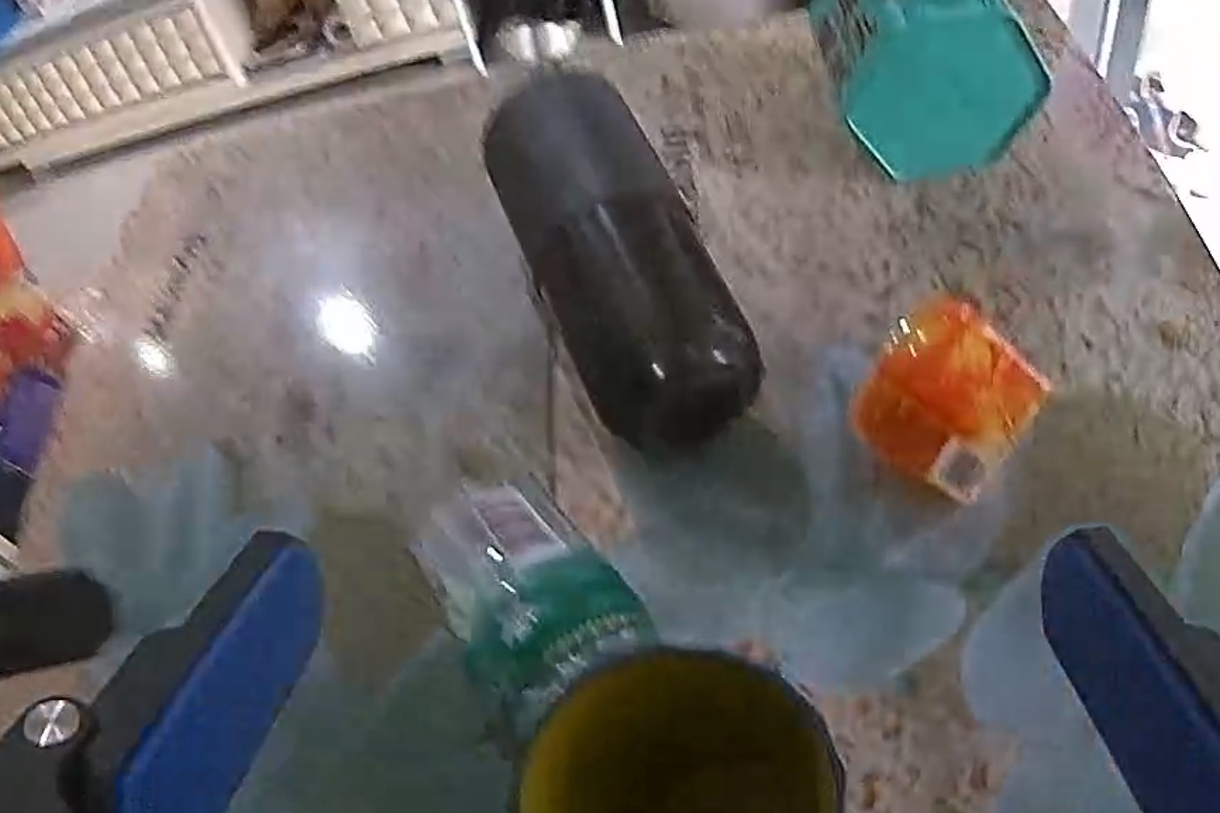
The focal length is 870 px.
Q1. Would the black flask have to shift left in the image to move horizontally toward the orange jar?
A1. no

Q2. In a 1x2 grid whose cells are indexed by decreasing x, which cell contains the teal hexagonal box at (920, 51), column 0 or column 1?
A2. column 0

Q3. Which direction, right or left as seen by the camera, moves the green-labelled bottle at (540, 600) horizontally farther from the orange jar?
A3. left

